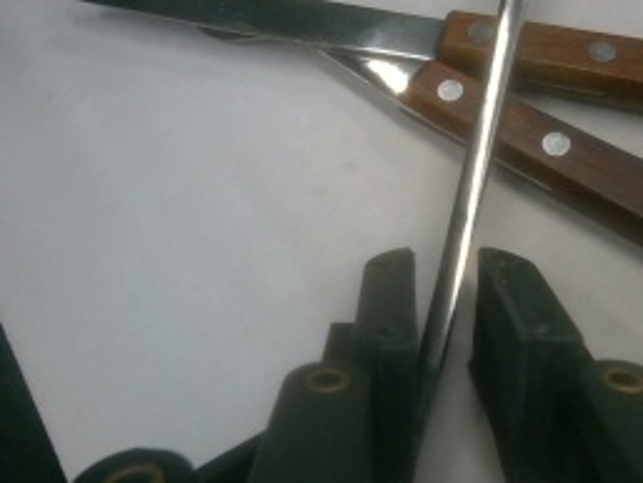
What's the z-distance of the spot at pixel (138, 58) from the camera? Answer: 160mm
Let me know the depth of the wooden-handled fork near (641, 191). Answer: 101mm
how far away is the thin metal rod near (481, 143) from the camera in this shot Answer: 113mm
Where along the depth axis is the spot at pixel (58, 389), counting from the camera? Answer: 128mm
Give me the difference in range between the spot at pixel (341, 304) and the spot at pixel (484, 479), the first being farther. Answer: 20mm
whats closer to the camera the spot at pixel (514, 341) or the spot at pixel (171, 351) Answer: the spot at pixel (514, 341)
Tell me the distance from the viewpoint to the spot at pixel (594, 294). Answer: 105mm
